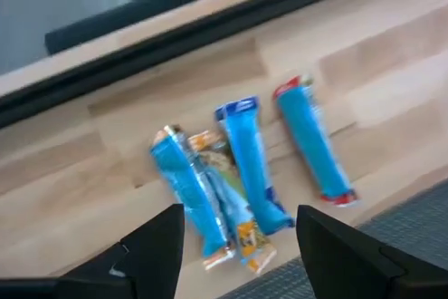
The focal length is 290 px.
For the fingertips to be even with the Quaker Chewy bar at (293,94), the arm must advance 18.2 cm.
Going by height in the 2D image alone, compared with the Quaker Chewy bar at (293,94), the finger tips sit lower.
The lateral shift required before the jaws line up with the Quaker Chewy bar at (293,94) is 6.3 cm right.
